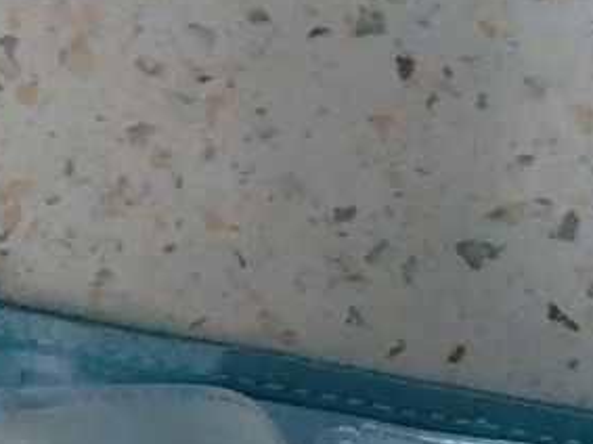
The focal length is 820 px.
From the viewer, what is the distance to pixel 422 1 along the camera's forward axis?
83 mm

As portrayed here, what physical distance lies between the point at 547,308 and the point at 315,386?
2.7 cm

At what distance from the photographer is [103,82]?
88mm

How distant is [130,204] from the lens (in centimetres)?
9.1

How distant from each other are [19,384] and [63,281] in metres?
0.013

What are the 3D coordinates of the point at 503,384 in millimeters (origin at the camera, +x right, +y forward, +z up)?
(23, 91, -18)

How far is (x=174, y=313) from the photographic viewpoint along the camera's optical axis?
0.093m

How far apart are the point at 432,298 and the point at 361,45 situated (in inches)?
1.11

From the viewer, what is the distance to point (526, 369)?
0.090 meters

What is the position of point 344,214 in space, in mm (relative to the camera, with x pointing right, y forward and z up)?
(5, 89, 1)

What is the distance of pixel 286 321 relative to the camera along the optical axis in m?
0.092

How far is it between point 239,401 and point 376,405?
0.60 inches

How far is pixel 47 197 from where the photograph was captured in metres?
0.091

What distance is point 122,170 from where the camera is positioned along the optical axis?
3.54 inches

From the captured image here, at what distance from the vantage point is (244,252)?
0.091 meters

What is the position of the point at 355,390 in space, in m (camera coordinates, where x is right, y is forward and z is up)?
(0.007, 0.091, -0.019)
